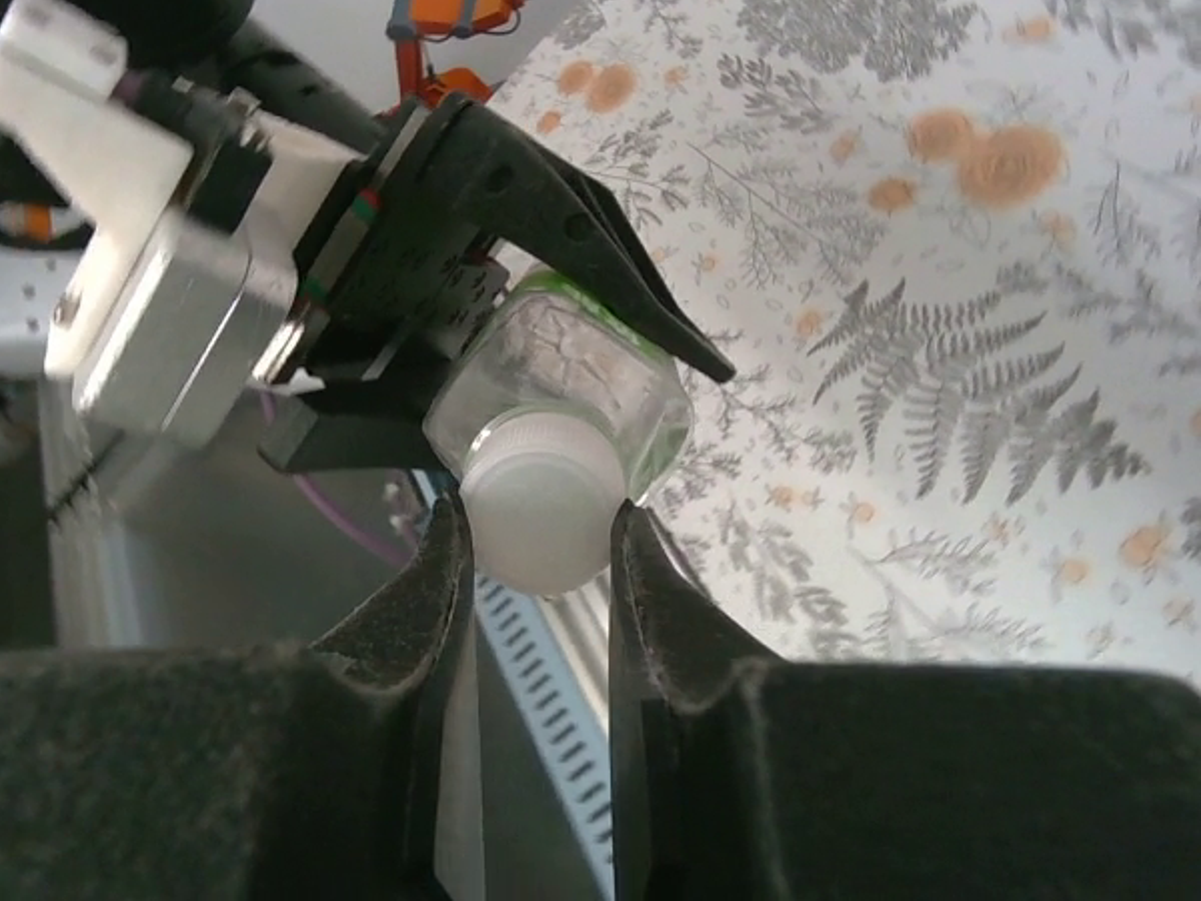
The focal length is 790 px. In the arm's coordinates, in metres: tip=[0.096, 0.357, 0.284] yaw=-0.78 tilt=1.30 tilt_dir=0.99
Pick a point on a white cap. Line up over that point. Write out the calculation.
White cap: pixel (545, 481)
Where the gripper would land: (555, 518)
Gap right in the picture ≈ 0.004 m
Gap up in the picture ≈ 0.004 m
Picture right, in the arm's axes = (cos(yaw), sin(yaw)) = (cos(-0.78), sin(-0.78)) = (0.711, -0.703)
Picture up, in the arm's axes = (-sin(yaw), cos(yaw)) = (0.703, 0.711)
Move = gap right × picture right + gap up × picture up = 0.004 × (0.711, -0.703) + 0.004 × (0.703, 0.711) = (0.006, 0.000) m
New position = tip + move = (0.096, 0.357) + (0.006, 0.000) = (0.102, 0.357) m
Length of the move = √(0.006² + 0.000²) = 0.006 m
Lined up before moving (within 0.02 m)? 0.006 < 0.02, so yes
